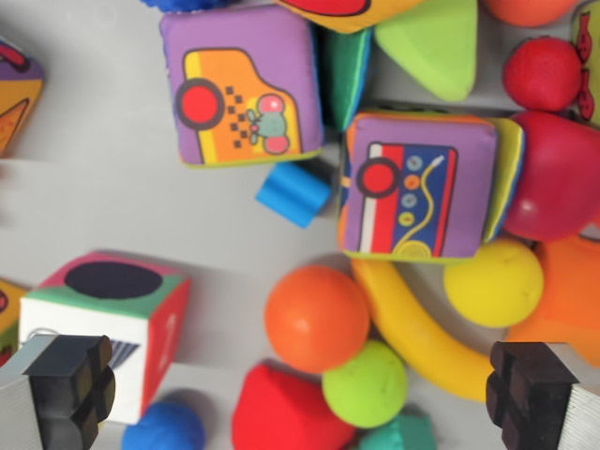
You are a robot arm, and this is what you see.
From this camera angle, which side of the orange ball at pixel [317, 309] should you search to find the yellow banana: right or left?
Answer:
Right
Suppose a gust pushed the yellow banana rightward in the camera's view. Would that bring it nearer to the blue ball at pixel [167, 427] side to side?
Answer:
No
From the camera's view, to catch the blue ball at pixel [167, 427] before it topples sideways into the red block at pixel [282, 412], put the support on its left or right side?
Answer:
Right
